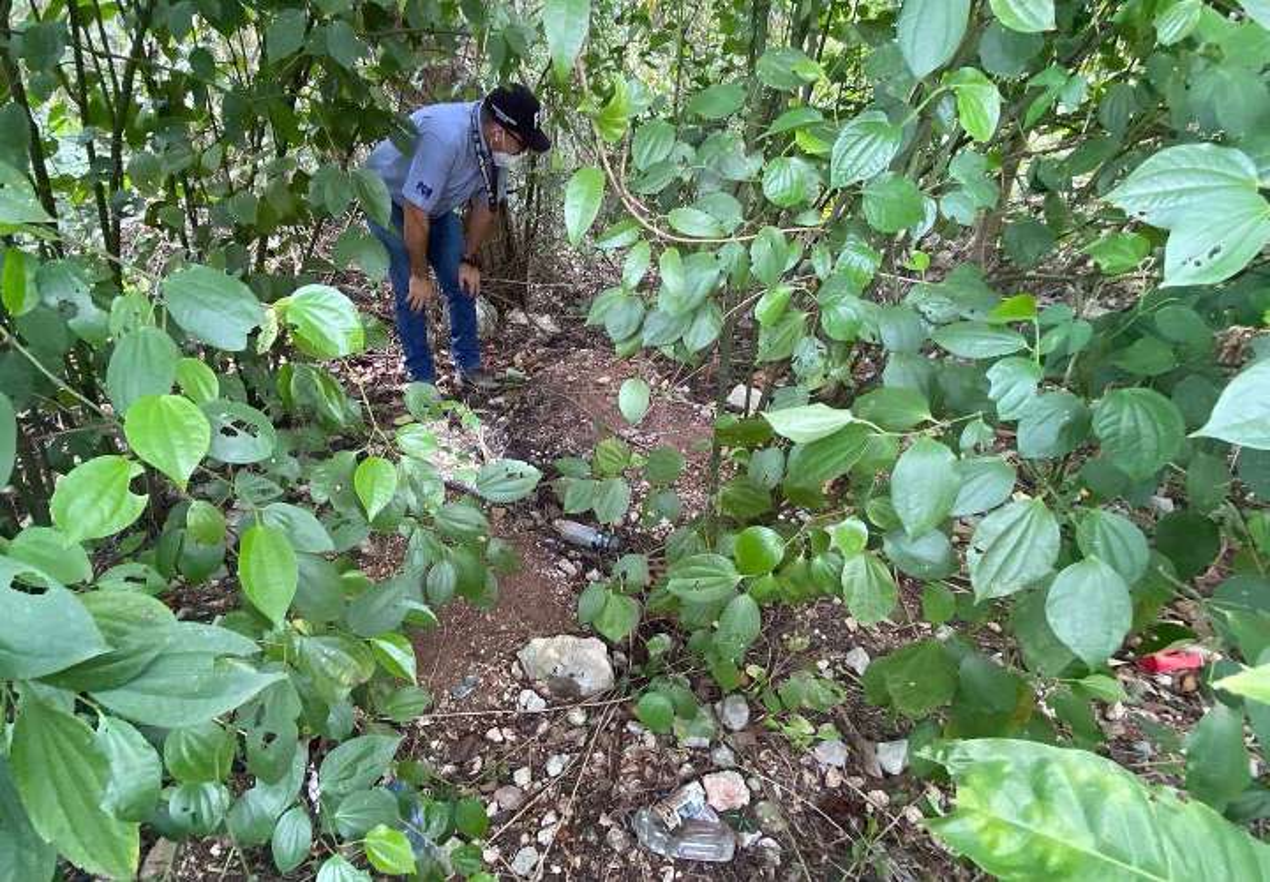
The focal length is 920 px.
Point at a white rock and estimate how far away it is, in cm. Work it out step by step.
Location: (568, 665)
Edges: (517, 653), (612, 674)
Size in pixels = √((612 − 517)² + (674 − 653)²) = 97 px
Physical size ≈ 27.4 cm
Depth = focal length × physical size / size in pixels = 920 × 27.4 / 97 = 259.9 cm
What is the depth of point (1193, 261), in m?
1.082
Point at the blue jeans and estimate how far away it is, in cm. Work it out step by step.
Location: (448, 288)
Edges: (399, 205), (434, 381)
Size in pixels = √((434 − 399)² + (381 − 205)²) = 179 px
Physical size ≈ 77.3 cm
Depth = focal length × physical size / size in pixels = 920 × 77.3 / 179 = 397.3 cm
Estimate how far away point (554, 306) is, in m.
4.678
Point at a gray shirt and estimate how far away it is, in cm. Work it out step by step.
Location: (438, 161)
Edges: (387, 186), (484, 138)
Size in pixels = √((484 − 387)² + (186 − 138)²) = 108 px
Physical size ≈ 41.5 cm
Depth = focal length × physical size / size in pixels = 920 × 41.5 / 108 = 353.5 cm
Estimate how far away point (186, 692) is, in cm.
98.3
